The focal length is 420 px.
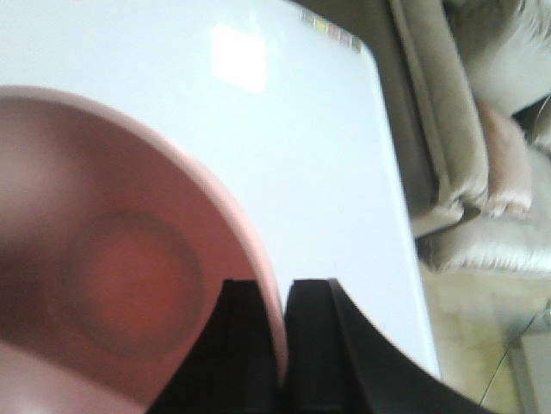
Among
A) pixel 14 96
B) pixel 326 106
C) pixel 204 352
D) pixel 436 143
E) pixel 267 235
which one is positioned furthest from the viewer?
pixel 436 143

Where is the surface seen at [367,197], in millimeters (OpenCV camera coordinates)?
(133, 1, 601)

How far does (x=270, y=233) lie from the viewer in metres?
0.47

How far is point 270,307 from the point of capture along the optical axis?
97 millimetres

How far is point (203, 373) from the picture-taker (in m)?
0.08

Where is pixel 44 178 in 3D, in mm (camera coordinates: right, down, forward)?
(-84, -7, 157)

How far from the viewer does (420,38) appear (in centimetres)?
114.6

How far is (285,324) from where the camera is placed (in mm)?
94

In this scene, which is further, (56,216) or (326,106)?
(326,106)

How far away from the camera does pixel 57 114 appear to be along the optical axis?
140 mm

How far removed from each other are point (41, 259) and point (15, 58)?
0.894 feet

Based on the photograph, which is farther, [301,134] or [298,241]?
[301,134]

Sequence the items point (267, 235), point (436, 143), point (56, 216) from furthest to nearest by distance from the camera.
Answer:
point (436, 143)
point (267, 235)
point (56, 216)

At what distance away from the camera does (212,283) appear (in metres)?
0.17

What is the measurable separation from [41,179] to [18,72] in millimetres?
261

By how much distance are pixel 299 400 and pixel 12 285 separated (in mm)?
139

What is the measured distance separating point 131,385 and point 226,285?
88mm

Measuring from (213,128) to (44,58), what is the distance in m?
0.17

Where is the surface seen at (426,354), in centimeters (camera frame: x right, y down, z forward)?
(20.2, 20.6, 56.2)

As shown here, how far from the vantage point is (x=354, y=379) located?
2.94 inches

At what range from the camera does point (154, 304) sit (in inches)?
6.82

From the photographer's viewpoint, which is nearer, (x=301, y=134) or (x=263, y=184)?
(x=263, y=184)

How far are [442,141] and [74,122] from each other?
0.99 m
